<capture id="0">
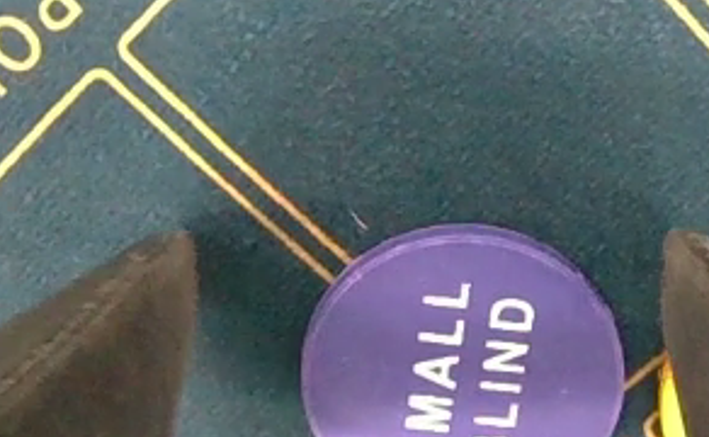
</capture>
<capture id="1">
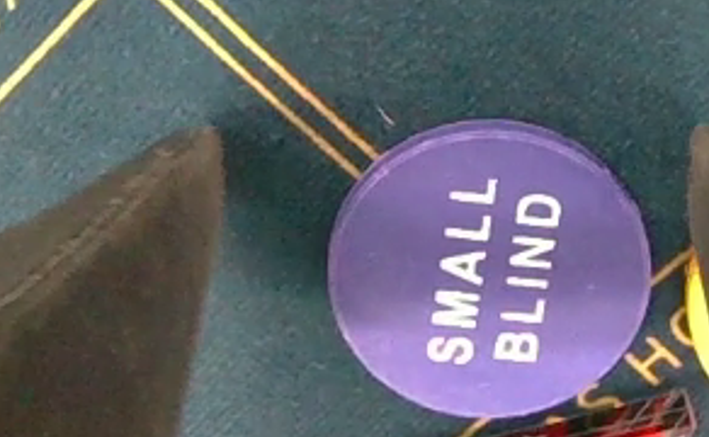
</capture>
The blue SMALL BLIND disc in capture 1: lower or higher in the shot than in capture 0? Higher.
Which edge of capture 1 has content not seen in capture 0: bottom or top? Bottom.
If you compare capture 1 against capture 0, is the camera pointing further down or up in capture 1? Down.
